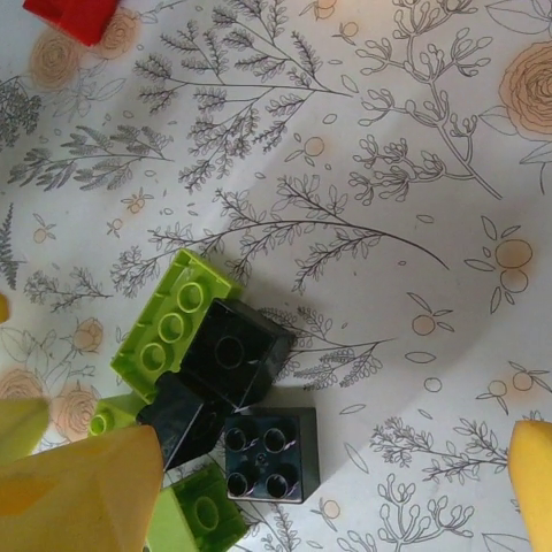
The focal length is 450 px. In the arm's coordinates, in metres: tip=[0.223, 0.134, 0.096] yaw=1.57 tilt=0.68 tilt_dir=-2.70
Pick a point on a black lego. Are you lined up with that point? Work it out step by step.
Black lego: pixel (271, 454)
Spot straight below the gripper: (405, 401)
Offset right in the picture ~ -0.047 m
Offset up in the picture ~ -0.018 m
Picture right, in the arm's axes = (cos(yaw), sin(yaw)) = (cos(1.57), sin(1.57)) = (0.001, 1.000)
Picture up, in the arm's axes = (-sin(yaw), cos(yaw)) = (-1.000, 0.001)
Move = offset right * picture right + offset up * picture up = -0.047 * (0.001, 1.000) + (-0.018) * (-1.000, 0.001) = (0.018, -0.047) m
Goal = tip + move = (0.223, 0.134) + (0.018, -0.047) = (0.241, 0.087) m
Distance to move = sqrt(0.018**2 + (-0.047)**2) = 0.050 m
Lined up (within 0.02 m)? 0.050 >= 0.02, so no
